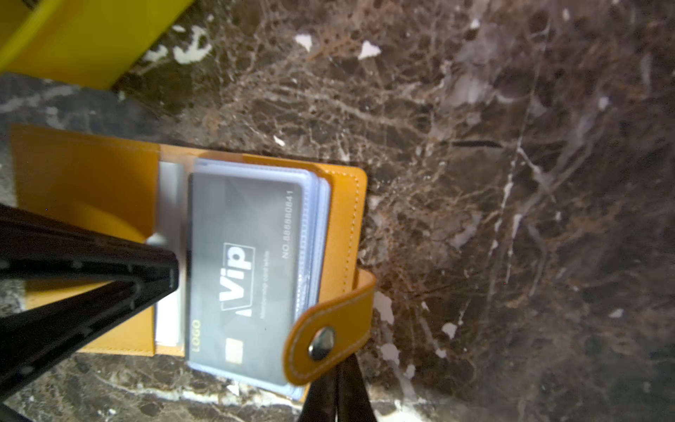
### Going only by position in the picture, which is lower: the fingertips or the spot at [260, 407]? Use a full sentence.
The spot at [260, 407] is lower in the picture.

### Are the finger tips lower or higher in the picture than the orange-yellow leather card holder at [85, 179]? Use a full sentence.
In the picture, the finger tips appear lower than the orange-yellow leather card holder at [85, 179].

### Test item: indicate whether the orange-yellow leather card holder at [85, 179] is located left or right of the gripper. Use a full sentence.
Relative to my fingers, the orange-yellow leather card holder at [85, 179] is on my left.

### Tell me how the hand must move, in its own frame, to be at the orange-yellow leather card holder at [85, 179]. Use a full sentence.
The fingertips will meet the orange-yellow leather card holder at [85, 179] after a gripper-frame move of 4.5 inches left, 2.1 inches up and 1.8 inches forward.

